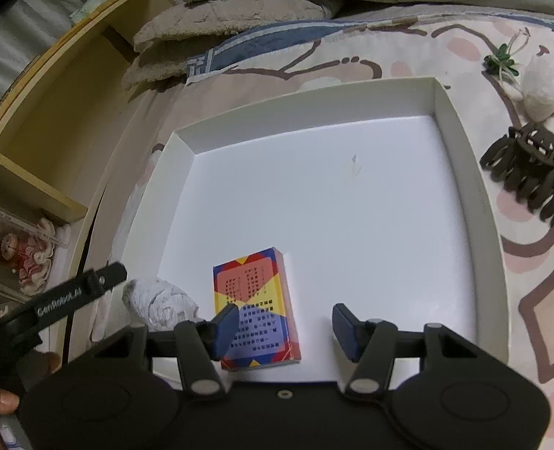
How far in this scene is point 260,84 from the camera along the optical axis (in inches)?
15.06

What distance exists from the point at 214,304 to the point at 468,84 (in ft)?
1.185

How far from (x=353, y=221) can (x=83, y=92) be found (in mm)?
885

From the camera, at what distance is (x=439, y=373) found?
5.1 cm

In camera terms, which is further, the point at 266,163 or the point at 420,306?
the point at 266,163

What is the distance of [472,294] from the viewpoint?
152 millimetres

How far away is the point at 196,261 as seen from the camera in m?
0.270

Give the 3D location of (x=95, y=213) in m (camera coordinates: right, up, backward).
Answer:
(-0.360, 0.028, -0.452)

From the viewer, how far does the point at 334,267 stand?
210mm

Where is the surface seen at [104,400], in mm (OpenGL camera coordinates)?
(-39, -38, -41)

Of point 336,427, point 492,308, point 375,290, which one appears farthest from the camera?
point 375,290

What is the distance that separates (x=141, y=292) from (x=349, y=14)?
642mm

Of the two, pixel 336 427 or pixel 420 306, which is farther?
pixel 420 306

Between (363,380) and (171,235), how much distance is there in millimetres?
292

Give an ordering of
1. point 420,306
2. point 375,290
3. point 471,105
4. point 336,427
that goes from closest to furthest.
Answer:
1. point 336,427
2. point 420,306
3. point 375,290
4. point 471,105

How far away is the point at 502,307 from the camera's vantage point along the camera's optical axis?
11.1 cm

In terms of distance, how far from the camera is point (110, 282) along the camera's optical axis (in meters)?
0.181

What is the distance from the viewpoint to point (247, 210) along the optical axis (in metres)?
0.274

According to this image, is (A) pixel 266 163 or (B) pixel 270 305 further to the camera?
(A) pixel 266 163

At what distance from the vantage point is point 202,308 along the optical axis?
0.239 m

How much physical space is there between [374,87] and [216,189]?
0.206m

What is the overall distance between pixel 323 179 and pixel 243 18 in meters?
0.401

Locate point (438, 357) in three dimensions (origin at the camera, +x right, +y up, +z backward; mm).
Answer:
(45, -37, -60)
